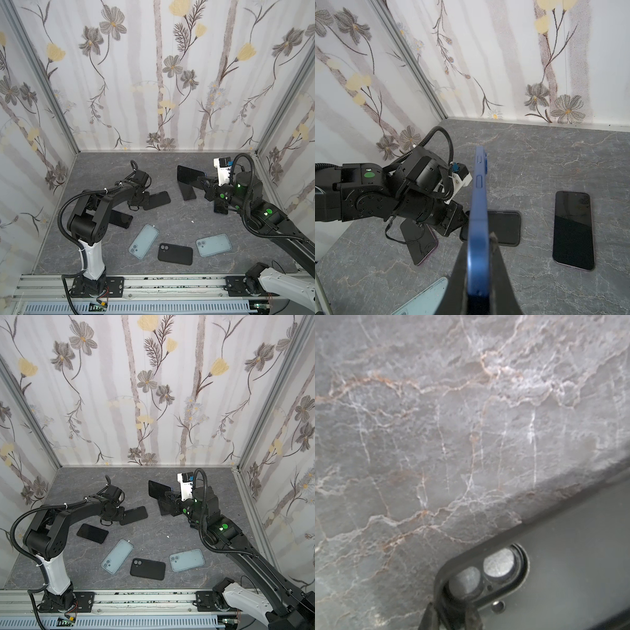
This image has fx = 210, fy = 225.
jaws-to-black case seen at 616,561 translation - right 3.2 in, then up 0.5 in, then forward 0.6 in
